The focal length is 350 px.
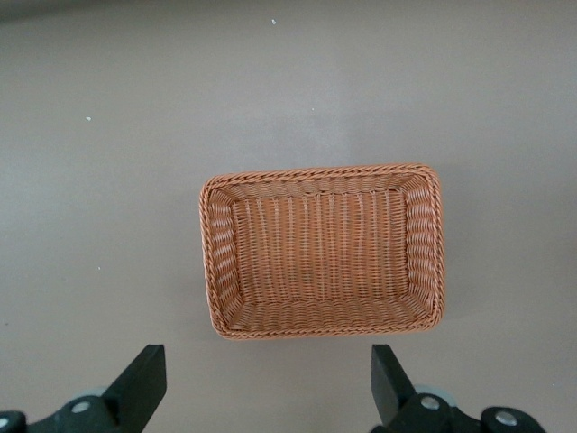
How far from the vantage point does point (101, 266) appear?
1.890 feet

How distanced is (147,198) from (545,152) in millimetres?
631

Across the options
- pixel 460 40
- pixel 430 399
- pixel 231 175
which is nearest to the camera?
pixel 430 399

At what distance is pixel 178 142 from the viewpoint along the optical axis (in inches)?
21.82

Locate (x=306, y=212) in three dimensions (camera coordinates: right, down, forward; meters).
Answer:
(0.025, -0.013, 0.551)

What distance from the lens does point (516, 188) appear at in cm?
54.1

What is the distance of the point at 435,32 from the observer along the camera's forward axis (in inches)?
20.67

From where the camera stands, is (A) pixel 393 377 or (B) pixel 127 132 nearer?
(A) pixel 393 377

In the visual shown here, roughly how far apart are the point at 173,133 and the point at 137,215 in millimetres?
145

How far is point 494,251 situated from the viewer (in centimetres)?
55.1

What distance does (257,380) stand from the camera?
1.901ft

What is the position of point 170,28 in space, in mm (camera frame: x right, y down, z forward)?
(-187, -298, 539)

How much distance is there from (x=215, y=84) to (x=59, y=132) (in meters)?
0.267

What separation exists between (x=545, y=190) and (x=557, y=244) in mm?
87

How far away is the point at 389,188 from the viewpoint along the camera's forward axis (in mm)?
542

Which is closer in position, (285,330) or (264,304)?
(285,330)

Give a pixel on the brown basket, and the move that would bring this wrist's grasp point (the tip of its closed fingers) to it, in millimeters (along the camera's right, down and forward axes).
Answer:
[320, 172], offset (51, -128, 321)

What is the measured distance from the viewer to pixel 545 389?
564mm
